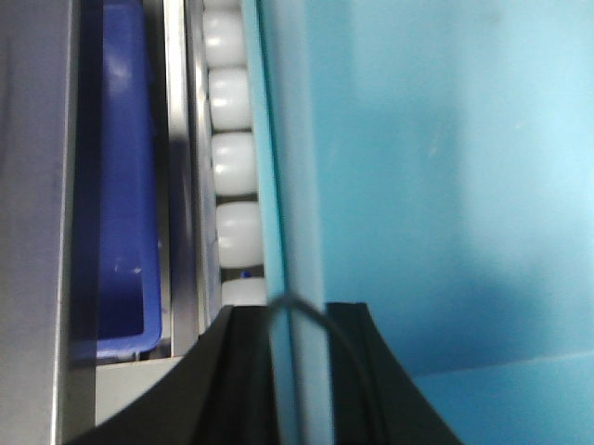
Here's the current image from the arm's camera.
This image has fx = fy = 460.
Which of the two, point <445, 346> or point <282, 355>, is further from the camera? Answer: point <445, 346>
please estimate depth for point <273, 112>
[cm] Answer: 11.5
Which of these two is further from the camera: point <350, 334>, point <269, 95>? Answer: point <269, 95>
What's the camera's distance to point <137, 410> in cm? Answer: 7.1
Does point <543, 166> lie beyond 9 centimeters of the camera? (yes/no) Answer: yes
